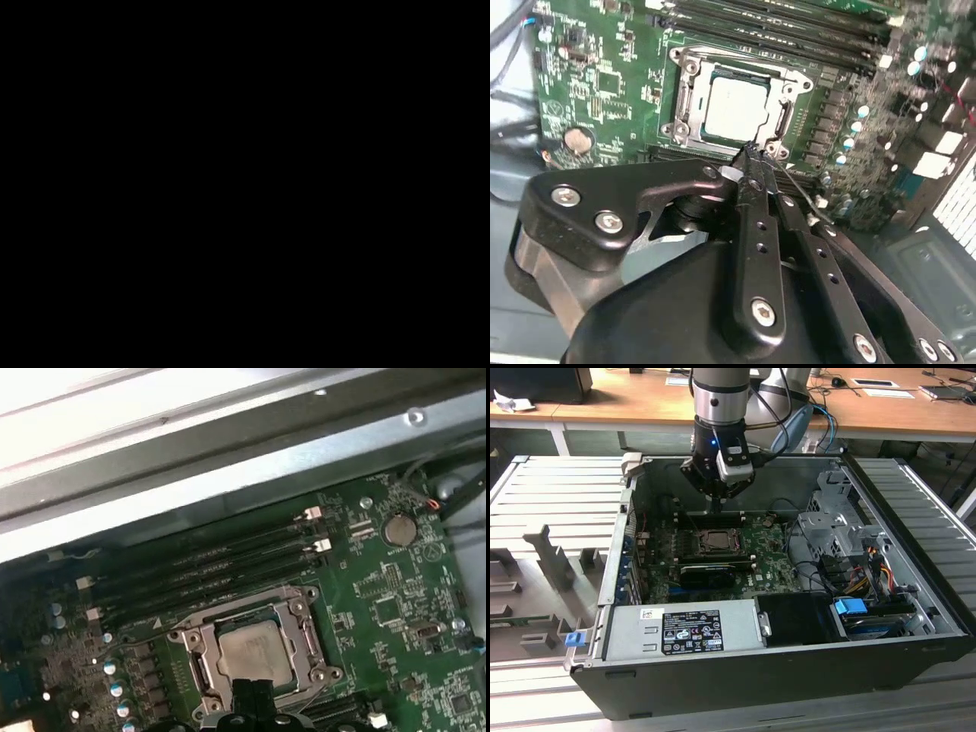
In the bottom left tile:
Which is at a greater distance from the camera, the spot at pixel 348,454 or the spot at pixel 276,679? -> spot at pixel 276,679
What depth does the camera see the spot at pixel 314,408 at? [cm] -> 9.3
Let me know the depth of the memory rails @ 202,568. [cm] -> 23.9
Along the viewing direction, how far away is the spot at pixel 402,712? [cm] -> 24.5
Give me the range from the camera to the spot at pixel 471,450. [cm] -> 26.0
